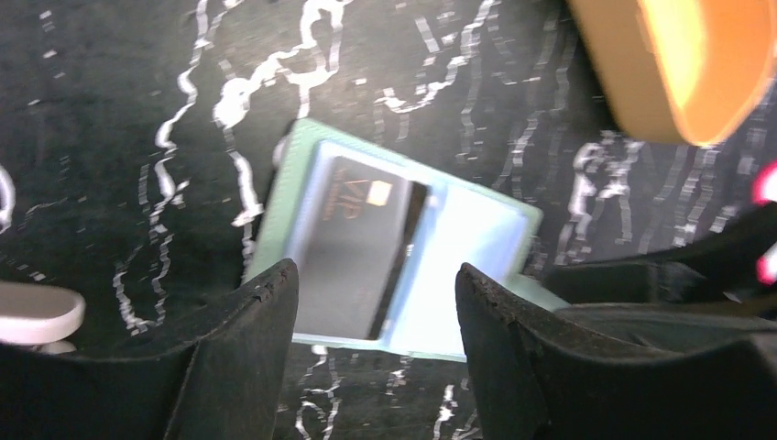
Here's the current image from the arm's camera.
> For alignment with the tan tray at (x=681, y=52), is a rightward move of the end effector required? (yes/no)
yes
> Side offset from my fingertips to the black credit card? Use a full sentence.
Taken left-right from the claw, the black credit card is located 0.009 metres to the left.
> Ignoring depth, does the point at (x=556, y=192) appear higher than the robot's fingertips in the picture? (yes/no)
Yes.
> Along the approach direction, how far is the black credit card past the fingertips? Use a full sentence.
For the fingertips to be even with the black credit card, the arm must advance 0.036 metres.
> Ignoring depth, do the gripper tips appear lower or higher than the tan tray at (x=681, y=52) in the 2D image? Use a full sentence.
The gripper tips are lower in the 2D image.
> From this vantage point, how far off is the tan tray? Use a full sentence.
From where the picture was taken, the tan tray is about 0.263 metres away.
